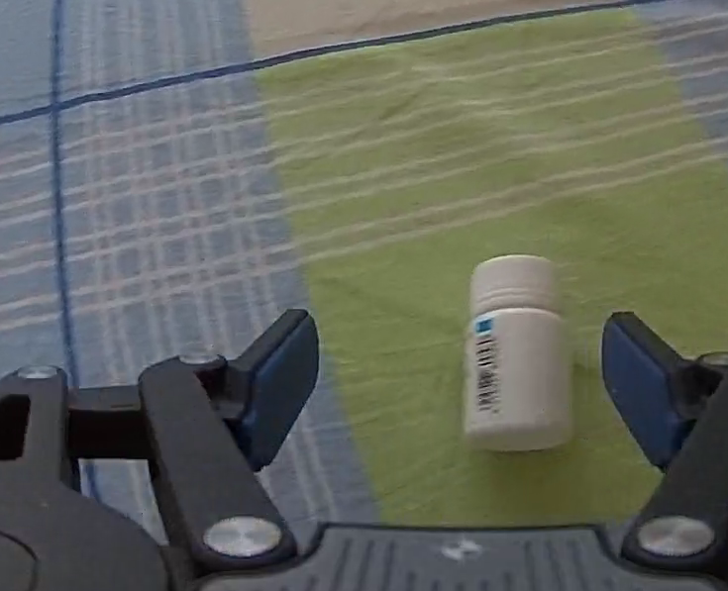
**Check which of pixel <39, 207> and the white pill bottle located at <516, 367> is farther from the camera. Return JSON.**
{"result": "pixel <39, 207>"}

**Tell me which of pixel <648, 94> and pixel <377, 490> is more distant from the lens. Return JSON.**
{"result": "pixel <648, 94>"}

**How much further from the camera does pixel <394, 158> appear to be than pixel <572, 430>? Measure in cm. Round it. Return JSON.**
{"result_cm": 3}

